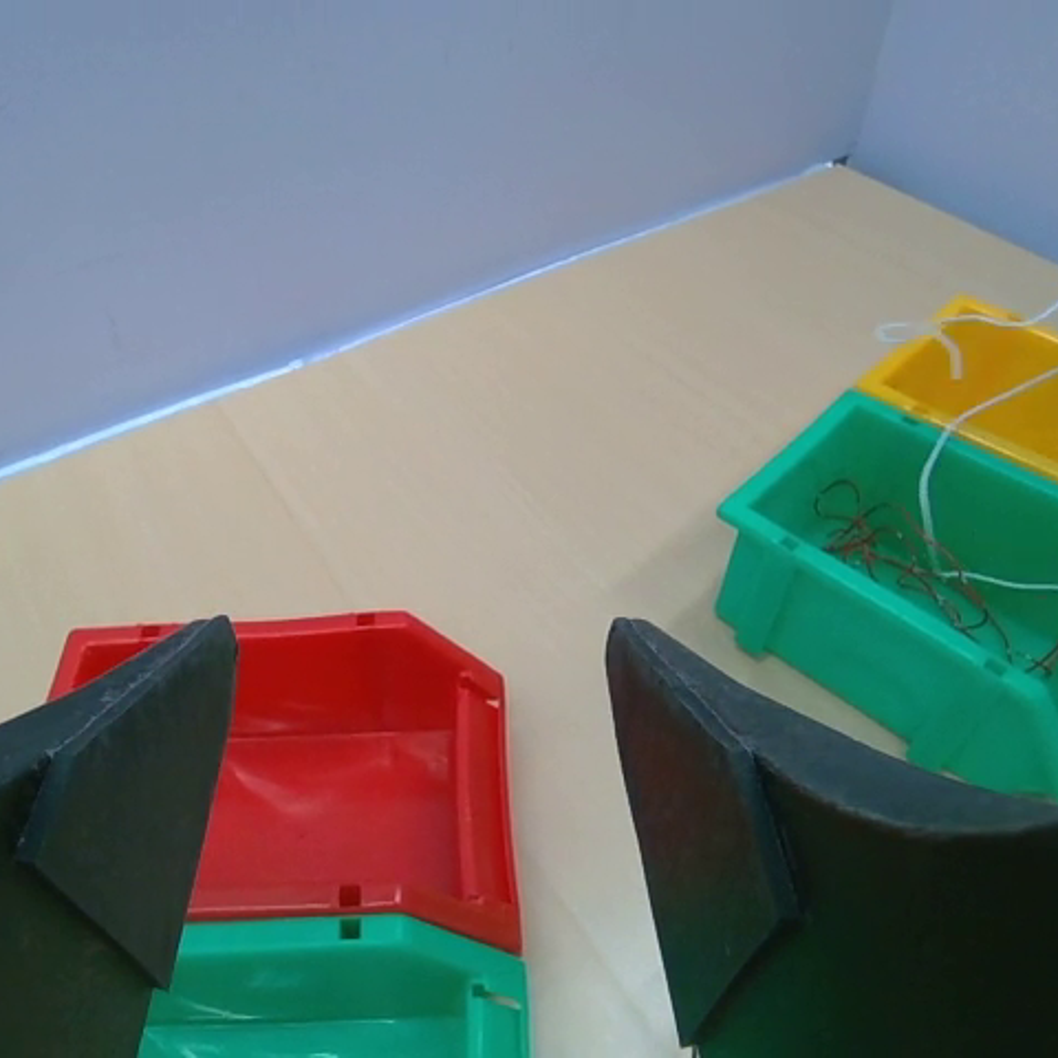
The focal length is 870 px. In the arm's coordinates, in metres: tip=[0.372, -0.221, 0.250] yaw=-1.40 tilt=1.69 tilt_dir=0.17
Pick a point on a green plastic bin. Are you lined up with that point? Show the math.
Green plastic bin: at (988, 721)
Going straight down, the gripper lands at: (465, 1002)
Error right in the picture: about 0.207 m
Error up in the picture: about 0.095 m
Picture right, in the arm's axes = (cos(yaw), sin(yaw)) = (cos(-1.40), sin(-1.40)) = (0.170, -0.985)
Picture up, in the arm's axes = (-sin(yaw), cos(yaw)) = (0.985, 0.170)
Move = error right * picture right + error up * picture up = 0.207 * (0.170, -0.985) + 0.095 * (0.985, 0.170) = (0.129, -0.188) m
Target = tip + move = (0.372, -0.221) + (0.129, -0.188) = (0.501, -0.409) m
Length of the move = sqrt(0.129^2 + (-0.188)^2) = 0.228 m
Lined up (within 0.02 m)? 0.228 >= 0.02, so no
